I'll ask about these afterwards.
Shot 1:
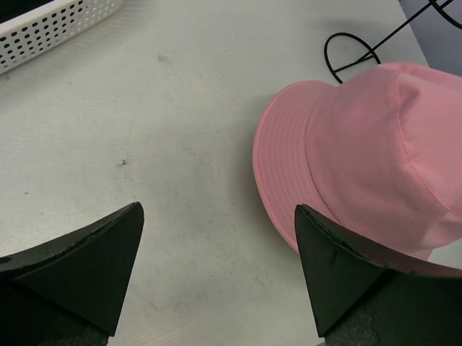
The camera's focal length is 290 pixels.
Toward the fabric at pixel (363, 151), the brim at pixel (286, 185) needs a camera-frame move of 51 mm right, 30 mm up and 62 mm back.
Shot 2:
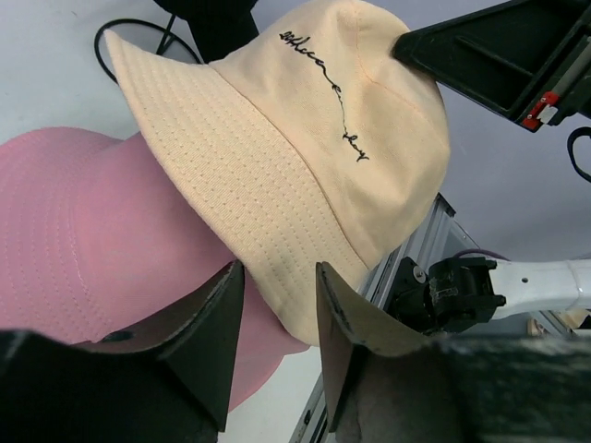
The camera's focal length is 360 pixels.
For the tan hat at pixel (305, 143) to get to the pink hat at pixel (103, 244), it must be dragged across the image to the left.
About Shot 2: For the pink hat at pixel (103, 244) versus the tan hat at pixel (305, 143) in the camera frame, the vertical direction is down.
